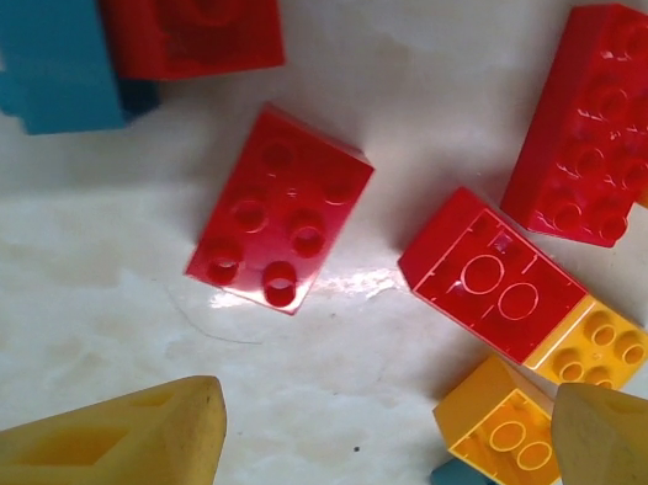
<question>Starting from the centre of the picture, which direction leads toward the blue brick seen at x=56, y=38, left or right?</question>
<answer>left</answer>
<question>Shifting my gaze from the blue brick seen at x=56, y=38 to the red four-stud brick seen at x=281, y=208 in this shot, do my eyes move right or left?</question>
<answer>right</answer>
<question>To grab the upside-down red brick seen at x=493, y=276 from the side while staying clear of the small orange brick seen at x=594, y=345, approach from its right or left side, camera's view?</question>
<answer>left</answer>
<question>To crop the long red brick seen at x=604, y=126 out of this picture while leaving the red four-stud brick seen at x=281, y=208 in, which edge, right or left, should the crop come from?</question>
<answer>right</answer>
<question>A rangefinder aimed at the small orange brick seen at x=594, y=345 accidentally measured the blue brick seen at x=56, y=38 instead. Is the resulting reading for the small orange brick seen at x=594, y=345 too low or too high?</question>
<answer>too low</answer>
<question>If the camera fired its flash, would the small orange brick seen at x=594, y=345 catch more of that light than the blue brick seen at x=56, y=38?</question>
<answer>no</answer>
